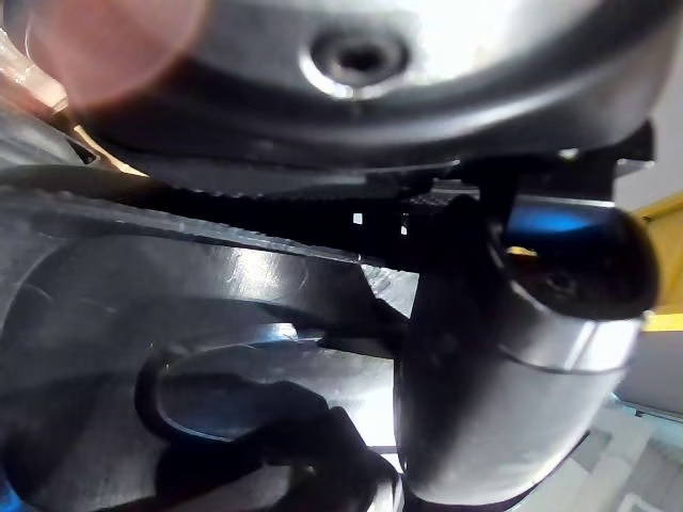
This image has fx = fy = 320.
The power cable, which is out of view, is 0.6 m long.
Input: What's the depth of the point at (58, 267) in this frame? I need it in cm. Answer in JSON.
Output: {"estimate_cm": 9.1}
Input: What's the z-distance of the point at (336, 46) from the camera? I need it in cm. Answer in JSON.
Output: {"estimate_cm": 3.8}
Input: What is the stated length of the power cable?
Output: The power cable is stated to be 0.6 m long.
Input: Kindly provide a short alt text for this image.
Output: Close-up of shiny black mechanical housings in a brightly lit indoor space.
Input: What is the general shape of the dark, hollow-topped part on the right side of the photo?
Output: It is roughly cylindrical.
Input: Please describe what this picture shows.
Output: The picture is a close-up view of glossy black and dark grey mechanical parts, including rounded housings and a recessed screw, with a blurred pinkish fingertip-like shape at the upper left and a yellow object at the right edge.
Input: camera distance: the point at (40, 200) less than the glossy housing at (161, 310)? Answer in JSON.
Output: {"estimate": true}
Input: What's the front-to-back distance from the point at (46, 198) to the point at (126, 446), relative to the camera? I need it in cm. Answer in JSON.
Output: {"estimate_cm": 3.8}
